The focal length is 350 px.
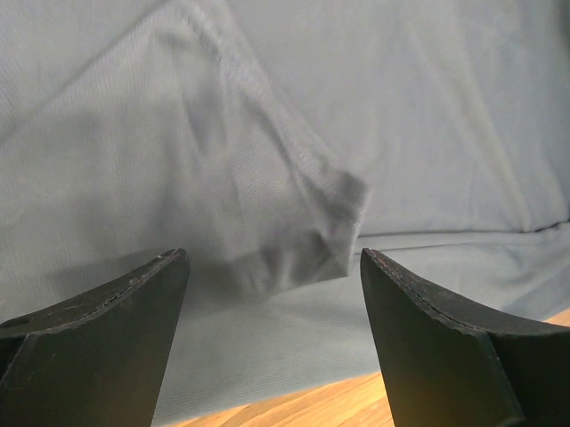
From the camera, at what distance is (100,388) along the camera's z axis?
8.3 centimetres

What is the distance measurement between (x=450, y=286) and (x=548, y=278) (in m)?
0.14

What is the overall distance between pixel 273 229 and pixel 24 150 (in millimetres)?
108

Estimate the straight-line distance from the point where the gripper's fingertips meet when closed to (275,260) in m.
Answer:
0.03

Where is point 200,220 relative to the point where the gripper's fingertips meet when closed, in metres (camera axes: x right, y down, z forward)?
(-0.034, -0.015, 0.011)

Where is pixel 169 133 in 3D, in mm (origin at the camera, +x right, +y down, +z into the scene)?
(-50, -36, 148)

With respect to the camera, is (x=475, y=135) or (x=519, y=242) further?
(x=519, y=242)

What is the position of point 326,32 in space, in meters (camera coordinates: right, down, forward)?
(0.020, -0.094, 0.174)

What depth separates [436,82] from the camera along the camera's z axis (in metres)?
0.21

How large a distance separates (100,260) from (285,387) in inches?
4.90

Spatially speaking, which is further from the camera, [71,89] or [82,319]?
[71,89]

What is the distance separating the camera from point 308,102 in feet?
0.58

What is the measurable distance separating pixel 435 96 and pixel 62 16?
0.20m

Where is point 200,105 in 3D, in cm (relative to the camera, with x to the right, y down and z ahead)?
(-3.8, -5.0, 15.2)

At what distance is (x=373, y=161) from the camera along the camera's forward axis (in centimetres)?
20.1

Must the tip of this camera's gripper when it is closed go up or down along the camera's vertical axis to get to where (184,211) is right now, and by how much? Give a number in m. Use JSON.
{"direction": "up", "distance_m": 0.019}

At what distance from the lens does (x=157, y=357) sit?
0.388 ft

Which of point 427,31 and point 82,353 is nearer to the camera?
point 82,353

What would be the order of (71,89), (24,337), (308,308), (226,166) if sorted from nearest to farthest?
(24,337) → (71,89) → (226,166) → (308,308)

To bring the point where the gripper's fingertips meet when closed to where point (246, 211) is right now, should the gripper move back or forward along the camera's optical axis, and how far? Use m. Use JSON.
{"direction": "forward", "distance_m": 0.021}

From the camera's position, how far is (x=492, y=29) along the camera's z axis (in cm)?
23.0

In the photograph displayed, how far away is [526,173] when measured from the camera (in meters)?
0.28

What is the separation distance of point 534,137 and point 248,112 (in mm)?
241

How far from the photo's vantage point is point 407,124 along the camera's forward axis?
20.9 cm

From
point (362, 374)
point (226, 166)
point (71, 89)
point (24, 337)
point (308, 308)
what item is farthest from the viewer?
point (362, 374)

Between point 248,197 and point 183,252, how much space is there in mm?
41

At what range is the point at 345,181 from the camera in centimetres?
19.3
